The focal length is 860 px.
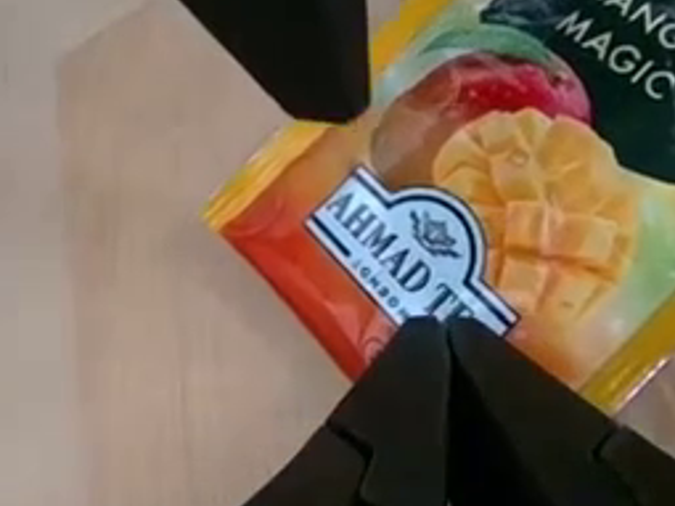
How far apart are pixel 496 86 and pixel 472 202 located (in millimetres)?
17

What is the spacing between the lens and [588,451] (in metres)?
0.069

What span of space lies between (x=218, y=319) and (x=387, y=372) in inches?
1.66

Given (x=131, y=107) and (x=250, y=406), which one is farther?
(x=131, y=107)

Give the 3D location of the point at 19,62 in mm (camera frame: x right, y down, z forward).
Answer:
(-62, -37, 169)

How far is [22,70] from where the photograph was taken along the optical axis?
16.8 centimetres

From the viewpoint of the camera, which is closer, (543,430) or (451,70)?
(543,430)

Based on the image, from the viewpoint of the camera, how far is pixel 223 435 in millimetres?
116

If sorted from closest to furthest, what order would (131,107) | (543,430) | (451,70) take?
(543,430) → (451,70) → (131,107)

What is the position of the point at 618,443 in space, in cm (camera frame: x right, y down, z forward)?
(2.3, 1.6, 7.1)

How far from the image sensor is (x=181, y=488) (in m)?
0.116

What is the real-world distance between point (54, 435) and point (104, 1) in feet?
0.269

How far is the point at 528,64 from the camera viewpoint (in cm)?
11.6

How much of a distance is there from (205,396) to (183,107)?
5.0 cm

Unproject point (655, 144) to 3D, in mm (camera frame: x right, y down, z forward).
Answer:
(39, -13, 104)

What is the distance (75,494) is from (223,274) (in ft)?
0.122

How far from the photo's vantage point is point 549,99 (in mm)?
113

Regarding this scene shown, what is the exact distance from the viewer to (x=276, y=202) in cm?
12.7

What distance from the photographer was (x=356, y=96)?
0.357 ft

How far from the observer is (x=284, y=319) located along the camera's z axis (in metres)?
0.120

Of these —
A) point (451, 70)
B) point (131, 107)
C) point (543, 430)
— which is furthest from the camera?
point (131, 107)

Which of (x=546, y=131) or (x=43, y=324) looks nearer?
(x=546, y=131)
